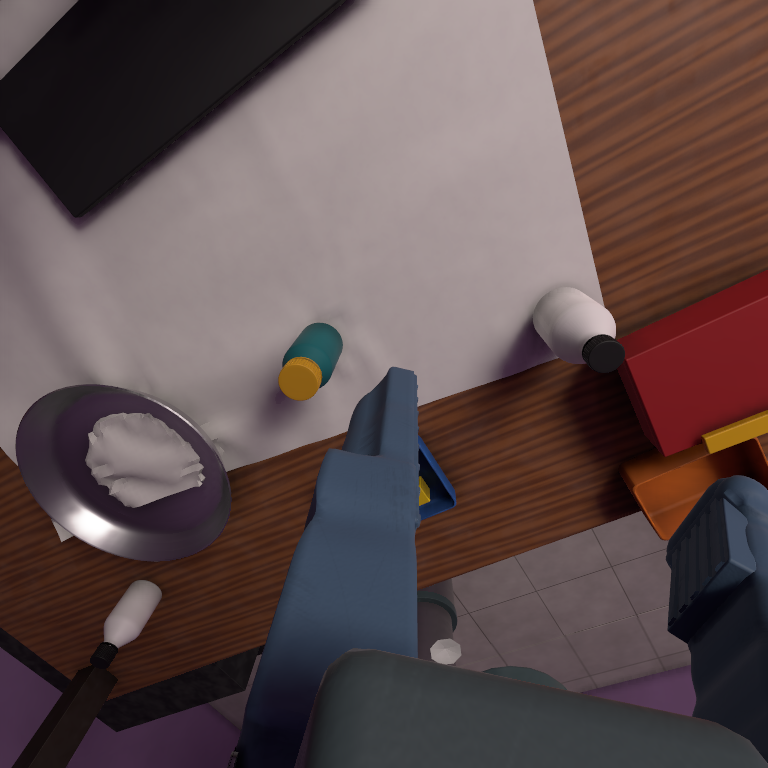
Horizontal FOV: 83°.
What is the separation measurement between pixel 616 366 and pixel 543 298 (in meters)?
0.14

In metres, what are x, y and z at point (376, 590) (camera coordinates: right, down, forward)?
(-0.001, 0.031, 0.065)

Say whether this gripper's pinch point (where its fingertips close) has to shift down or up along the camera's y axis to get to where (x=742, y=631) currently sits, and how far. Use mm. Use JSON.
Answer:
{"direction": "down", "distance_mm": 41}

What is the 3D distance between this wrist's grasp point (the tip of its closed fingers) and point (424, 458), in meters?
0.47

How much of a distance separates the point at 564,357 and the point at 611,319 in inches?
2.22

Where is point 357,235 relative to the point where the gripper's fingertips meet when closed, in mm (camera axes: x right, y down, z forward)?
(-38, -178, 342)

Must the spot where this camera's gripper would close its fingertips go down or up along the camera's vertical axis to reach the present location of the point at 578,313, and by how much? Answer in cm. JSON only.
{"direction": "up", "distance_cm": 8.0}

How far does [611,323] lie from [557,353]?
5.7cm

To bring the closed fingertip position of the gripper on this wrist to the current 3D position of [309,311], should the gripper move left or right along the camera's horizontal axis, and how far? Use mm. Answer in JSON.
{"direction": "left", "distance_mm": 100}

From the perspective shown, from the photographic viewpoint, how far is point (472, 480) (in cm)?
62.7

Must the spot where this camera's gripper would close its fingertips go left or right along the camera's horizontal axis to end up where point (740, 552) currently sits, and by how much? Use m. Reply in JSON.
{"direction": "right", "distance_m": 0.076}

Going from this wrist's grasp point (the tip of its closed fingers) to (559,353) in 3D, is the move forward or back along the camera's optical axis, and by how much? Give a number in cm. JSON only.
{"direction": "forward", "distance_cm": 29.9}

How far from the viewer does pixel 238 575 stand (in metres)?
0.74

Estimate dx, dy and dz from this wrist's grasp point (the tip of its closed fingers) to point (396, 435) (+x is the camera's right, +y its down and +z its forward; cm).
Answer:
(-0.5, 0.3, -4.4)

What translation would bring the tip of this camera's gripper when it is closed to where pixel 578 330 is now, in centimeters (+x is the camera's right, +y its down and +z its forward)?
(18.0, -6.2, 27.1)

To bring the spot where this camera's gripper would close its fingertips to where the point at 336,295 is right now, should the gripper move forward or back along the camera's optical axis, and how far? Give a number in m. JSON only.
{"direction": "forward", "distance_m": 0.371}

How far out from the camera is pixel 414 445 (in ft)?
0.35

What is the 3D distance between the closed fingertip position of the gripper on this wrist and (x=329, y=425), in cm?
46.0

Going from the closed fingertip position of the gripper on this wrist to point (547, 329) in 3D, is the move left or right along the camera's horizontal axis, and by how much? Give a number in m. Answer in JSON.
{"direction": "right", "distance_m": 0.164}

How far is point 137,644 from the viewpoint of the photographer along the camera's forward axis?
0.85 m
